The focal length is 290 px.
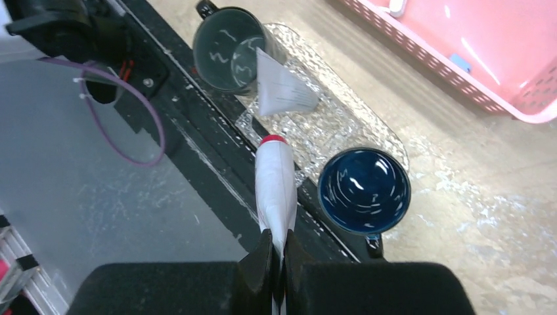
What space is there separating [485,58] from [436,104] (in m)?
0.07

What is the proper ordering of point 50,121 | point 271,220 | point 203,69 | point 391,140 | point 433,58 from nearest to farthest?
point 271,220, point 433,58, point 203,69, point 391,140, point 50,121

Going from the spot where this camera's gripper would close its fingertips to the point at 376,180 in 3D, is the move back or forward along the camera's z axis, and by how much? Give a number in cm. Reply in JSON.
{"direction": "forward", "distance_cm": 18.2}

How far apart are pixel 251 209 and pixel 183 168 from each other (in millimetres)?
126

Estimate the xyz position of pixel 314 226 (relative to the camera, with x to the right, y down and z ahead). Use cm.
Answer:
(4.2, 9.0, 38.9)

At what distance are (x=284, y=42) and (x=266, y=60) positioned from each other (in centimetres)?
18.1

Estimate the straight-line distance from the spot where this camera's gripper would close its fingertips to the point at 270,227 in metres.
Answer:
0.01

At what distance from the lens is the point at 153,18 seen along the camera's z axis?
0.44 metres

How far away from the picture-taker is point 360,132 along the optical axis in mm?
359

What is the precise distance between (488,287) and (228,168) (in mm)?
362

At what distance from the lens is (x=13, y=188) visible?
22.58 inches

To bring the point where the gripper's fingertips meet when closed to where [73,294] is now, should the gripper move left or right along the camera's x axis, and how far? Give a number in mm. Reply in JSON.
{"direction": "left", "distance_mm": 21}

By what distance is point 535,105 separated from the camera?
25.0cm

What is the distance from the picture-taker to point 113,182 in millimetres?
488

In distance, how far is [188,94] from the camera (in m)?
0.43

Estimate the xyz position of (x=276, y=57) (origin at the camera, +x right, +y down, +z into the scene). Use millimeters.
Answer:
(-8, -119, 328)

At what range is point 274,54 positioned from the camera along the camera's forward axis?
12.56 inches

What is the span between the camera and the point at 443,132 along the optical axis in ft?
1.08

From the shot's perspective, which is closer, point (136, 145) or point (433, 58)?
point (433, 58)

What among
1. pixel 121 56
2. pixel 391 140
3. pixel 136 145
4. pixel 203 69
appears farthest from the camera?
pixel 136 145

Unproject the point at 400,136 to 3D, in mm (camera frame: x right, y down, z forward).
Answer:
(142, -30, 345)

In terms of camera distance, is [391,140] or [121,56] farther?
[121,56]

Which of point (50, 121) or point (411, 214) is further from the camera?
point (50, 121)

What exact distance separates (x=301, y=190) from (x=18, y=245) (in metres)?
0.62

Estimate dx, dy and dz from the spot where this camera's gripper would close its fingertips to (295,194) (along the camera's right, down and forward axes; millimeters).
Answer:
(9, -17, 18)

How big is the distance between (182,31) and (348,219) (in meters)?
0.36

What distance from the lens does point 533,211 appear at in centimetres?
31.0
